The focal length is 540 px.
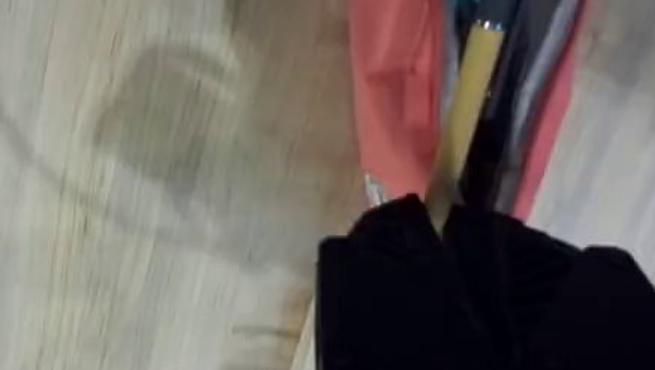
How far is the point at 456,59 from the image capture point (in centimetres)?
24.0

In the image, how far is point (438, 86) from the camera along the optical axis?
24.1 centimetres

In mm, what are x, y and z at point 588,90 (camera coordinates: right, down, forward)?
(163, -59, 347)

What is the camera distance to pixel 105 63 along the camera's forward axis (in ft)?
0.96

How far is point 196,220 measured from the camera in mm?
326

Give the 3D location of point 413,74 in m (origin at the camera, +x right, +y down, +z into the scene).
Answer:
(0.039, -0.051, 0.251)

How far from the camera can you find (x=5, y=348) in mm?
328

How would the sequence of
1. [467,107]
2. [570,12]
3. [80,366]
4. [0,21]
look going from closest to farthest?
[467,107] → [570,12] → [0,21] → [80,366]

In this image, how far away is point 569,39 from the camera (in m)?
0.24

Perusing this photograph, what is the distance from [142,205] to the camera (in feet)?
1.04

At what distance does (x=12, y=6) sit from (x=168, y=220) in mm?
141

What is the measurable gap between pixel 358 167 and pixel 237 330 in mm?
131

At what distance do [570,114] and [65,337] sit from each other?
0.34 m

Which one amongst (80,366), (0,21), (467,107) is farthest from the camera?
(80,366)

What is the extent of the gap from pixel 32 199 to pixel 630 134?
0.37m

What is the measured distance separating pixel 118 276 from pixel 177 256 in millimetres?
37

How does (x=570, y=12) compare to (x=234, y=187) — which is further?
(x=234, y=187)

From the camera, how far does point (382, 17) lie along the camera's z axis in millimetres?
247

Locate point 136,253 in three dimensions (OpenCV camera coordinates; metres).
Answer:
(-0.115, 0.042, 0.325)

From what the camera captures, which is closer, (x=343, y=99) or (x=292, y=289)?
(x=343, y=99)

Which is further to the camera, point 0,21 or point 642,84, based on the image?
point 642,84

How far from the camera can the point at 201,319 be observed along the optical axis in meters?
0.34

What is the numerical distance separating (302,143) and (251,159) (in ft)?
0.10
